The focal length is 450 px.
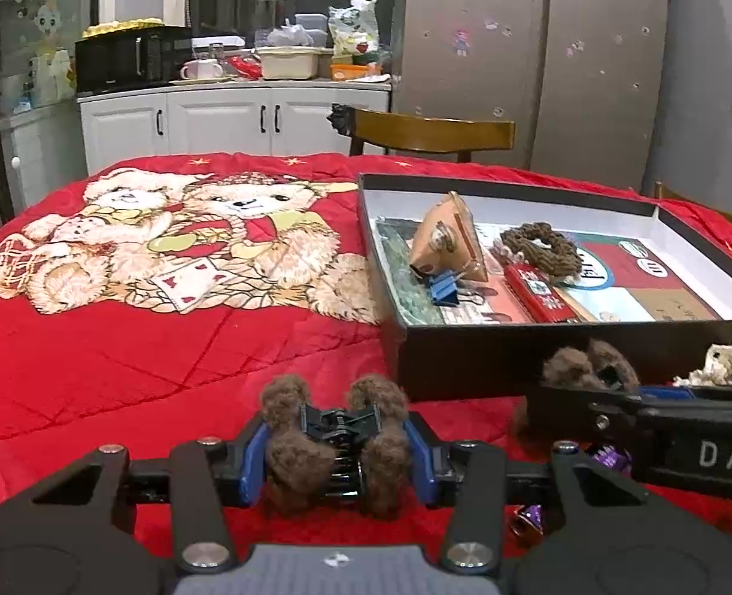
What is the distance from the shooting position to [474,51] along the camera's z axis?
1.182m

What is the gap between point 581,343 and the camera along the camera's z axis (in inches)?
7.32

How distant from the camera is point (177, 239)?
0.320 meters

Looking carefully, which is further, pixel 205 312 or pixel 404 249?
pixel 404 249

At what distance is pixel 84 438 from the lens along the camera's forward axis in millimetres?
154

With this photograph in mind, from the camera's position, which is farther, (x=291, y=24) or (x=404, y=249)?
(x=291, y=24)

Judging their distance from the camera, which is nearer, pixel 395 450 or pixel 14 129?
pixel 395 450

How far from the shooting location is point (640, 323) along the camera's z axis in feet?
0.608

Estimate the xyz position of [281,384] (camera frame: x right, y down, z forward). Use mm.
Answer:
(-28, 29, 144)

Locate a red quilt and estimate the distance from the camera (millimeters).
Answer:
(99, 360), 197 millimeters

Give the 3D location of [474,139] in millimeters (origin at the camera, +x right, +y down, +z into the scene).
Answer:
(271, -389, 1039)

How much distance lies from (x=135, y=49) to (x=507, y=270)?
6.056ft

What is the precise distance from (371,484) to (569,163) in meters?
1.477

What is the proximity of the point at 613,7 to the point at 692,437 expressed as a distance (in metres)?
1.557

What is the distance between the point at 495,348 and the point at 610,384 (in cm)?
5.2

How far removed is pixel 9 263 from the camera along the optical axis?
0.273 meters

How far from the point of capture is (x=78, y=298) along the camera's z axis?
24.2 centimetres

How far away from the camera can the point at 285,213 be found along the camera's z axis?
376mm
